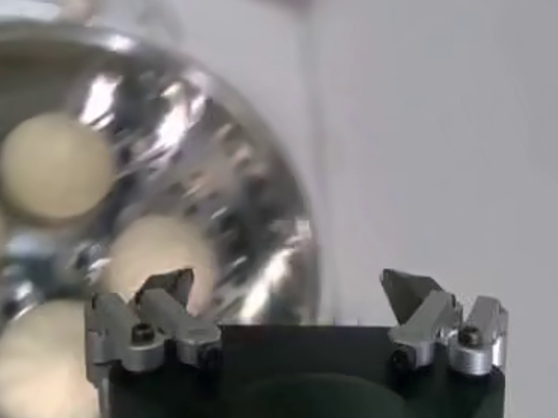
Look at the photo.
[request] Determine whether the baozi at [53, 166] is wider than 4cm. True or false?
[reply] true
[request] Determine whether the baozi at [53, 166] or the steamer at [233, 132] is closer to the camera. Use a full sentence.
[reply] Looking at the baozi at [53, 166] and the steamer at [233, 132], what sits nearer the lens is the baozi.
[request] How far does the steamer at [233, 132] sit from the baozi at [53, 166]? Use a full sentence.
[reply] The real-world distance between the baozi at [53, 166] and the steamer at [233, 132] is approximately 131mm.
